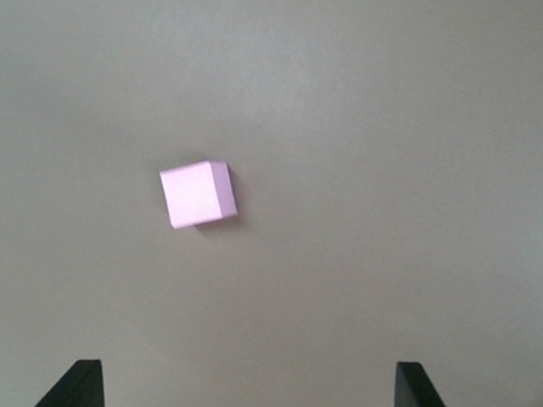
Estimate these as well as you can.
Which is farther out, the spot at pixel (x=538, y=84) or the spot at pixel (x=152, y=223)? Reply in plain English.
Of the pair the spot at pixel (x=538, y=84) and the spot at pixel (x=152, y=223), the one farther out is the spot at pixel (x=152, y=223).
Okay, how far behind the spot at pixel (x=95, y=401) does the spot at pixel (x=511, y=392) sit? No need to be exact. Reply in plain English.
From the viewpoint, the spot at pixel (x=511, y=392) is farther than the spot at pixel (x=95, y=401) by approximately 393 mm.
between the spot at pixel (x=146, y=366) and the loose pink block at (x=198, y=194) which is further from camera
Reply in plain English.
In terms of distance to the camera, between the spot at pixel (x=146, y=366) and the loose pink block at (x=198, y=194) the larger belongs to the spot at pixel (x=146, y=366).
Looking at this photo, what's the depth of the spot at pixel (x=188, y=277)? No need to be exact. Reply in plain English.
The camera sees the spot at pixel (x=188, y=277) at a depth of 617 mm.
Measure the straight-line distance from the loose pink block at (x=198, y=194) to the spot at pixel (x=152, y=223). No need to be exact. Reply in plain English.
Between the loose pink block at (x=198, y=194) and the spot at pixel (x=152, y=223), the distance is 111 mm.
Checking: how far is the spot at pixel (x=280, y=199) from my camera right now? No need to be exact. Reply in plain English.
The camera is separated from the spot at pixel (x=280, y=199) by 584 mm.
